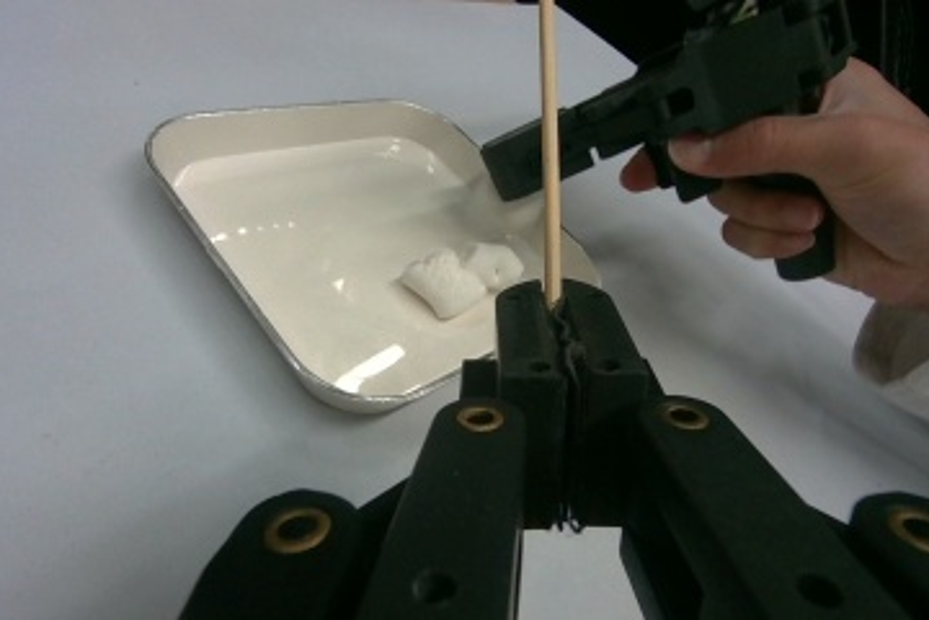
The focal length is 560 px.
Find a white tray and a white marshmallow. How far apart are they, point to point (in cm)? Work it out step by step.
White tray: at (323, 192), depth ≈ 24.9 cm
White marshmallow: at (452, 290), depth ≈ 21.8 cm
Gap in the image plane ≈ 7.5 cm
Depth gap = 24.9 - 21.8 = 3.1 cm
Straight-line distance = √(gap in the image plane² + depth gap²) = √(7.5² + 3.1²) = 8.1 cm
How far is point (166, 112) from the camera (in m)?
0.245
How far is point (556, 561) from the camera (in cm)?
17.6
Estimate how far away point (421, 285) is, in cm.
22.0
